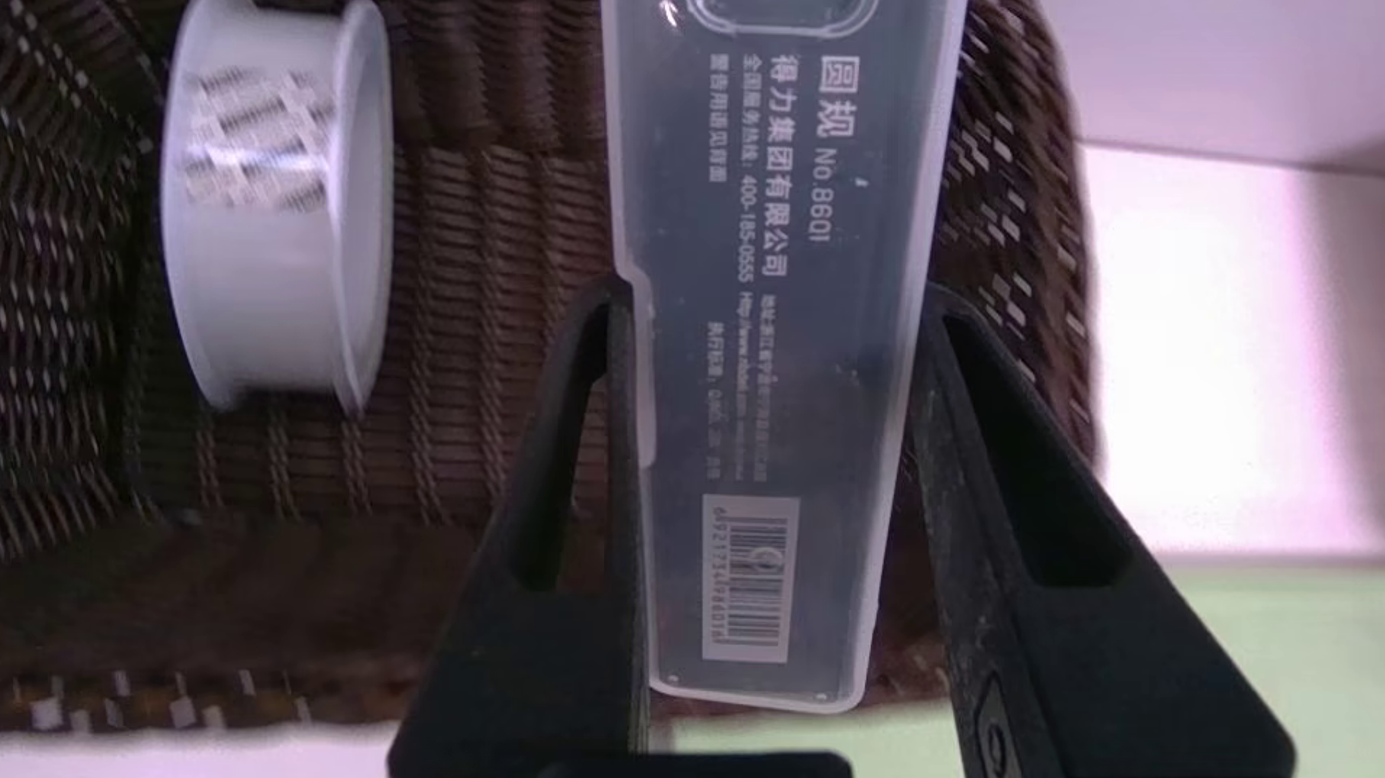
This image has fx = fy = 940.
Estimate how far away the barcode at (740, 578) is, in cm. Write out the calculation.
True span ≈ 1.5 cm
Edges: (705, 577), (792, 581)
Span in pixels = sqrt((792 - 705)^2 + (581 - 577)^2) = 87 px
Depth = focal length * true span / span in pixels = 940 * 1.5 / 87 = 16.2 cm
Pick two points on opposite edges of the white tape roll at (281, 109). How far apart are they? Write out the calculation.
True span ≈ 9.1 cm
Edges: (268, 389), (285, 13)
Span in pixels = sqrt((285 - 268)^2 + (389 - 13)^2) = 376 px
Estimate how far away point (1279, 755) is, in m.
0.08
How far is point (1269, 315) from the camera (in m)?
0.38
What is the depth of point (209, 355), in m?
0.22
